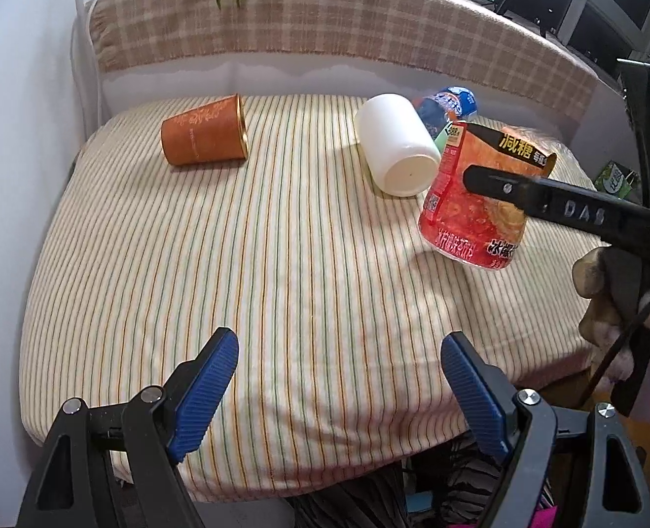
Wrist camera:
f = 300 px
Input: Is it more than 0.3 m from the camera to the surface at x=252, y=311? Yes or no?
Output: no
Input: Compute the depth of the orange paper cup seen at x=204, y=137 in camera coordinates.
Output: The camera is separated from the orange paper cup seen at x=204, y=137 by 0.255 m.
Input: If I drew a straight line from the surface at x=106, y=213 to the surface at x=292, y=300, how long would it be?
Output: The estimated distance from the surface at x=292, y=300 to the surface at x=106, y=213 is 0.214 m.
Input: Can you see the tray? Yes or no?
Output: no
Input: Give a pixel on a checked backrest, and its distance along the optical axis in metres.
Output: x=335, y=26, 0.323 m
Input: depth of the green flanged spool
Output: This image doesn't seem to have a green flanged spool in it.
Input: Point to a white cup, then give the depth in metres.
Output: x=399, y=152, 0.250 m
